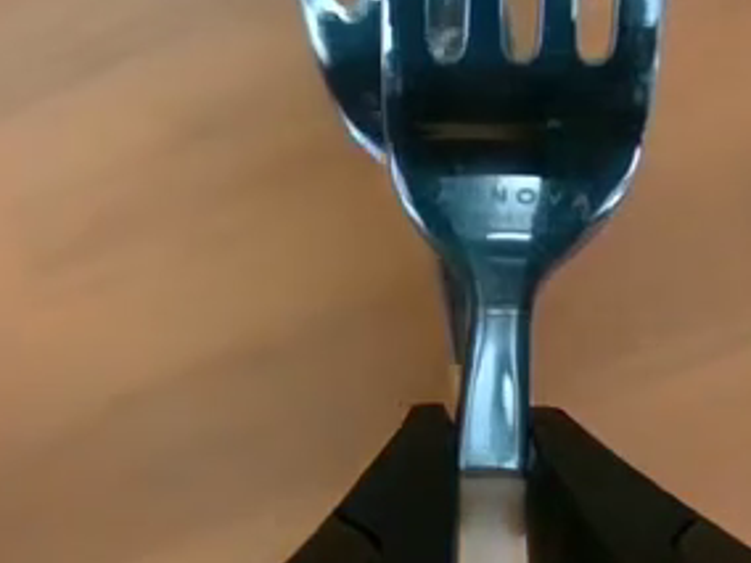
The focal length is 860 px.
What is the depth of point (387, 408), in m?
0.14
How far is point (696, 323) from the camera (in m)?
0.14
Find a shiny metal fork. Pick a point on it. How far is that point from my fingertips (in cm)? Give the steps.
Where the fingertips would meet: at (490, 448), depth ~ 11.0 cm
Shiny metal fork: at (511, 133), depth ~ 10.0 cm
Ahead = object depth - fingertip depth = 10.0 - 11.0 = -1.0 cm
Right of the fingertips ~ 0.2 cm
Down from the fingertips ~ -3.8 cm
Total distance = sqrt(ahead**2 + right**2 + down**2) = sqrt((-1.0)**2 + 0.2**2 + (-3.8)**2) = 3.9 cm
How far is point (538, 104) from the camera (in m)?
0.10
